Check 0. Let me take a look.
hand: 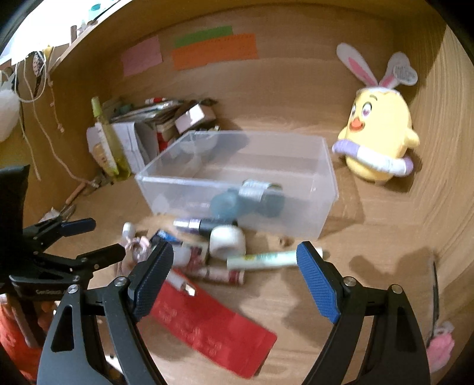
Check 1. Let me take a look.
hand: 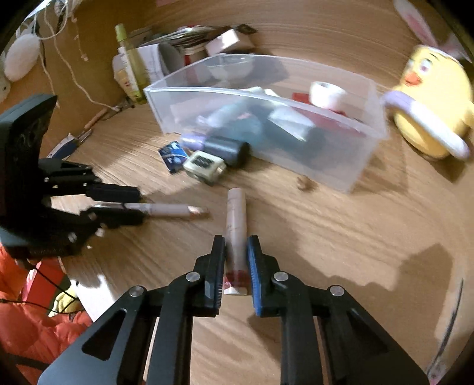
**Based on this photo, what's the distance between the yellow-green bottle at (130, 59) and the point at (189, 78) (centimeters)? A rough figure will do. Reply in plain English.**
distance from the yellow-green bottle at (130, 59) to the point at (189, 78) is roughly 19 cm

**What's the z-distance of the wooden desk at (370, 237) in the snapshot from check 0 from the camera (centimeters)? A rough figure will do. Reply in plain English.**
From the look of it, the wooden desk at (370, 237) in the snapshot from check 0 is 19 cm from the camera.

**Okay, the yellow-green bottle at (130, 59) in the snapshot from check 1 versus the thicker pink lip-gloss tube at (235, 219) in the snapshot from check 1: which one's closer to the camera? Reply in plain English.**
Depth-wise, of the yellow-green bottle at (130, 59) in the snapshot from check 1 and the thicker pink lip-gloss tube at (235, 219) in the snapshot from check 1, the nearer is the thicker pink lip-gloss tube.

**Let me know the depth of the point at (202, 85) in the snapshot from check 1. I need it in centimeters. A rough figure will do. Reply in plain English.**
The point at (202, 85) in the snapshot from check 1 is at a depth of 25 cm.

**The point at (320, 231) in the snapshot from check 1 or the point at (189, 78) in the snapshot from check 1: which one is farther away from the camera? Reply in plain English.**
Of the point at (320, 231) in the snapshot from check 1 and the point at (189, 78) in the snapshot from check 1, the one sitting further away is the point at (189, 78) in the snapshot from check 1.

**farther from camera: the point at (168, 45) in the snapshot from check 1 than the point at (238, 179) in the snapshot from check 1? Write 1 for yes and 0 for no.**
1

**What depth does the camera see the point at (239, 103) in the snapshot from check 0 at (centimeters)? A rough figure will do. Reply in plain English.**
Measured from the camera, the point at (239, 103) in the snapshot from check 0 is 39 cm away.

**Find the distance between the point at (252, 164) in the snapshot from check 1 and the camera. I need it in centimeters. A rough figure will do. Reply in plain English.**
The distance between the lens and the point at (252, 164) in the snapshot from check 1 is 19 cm.

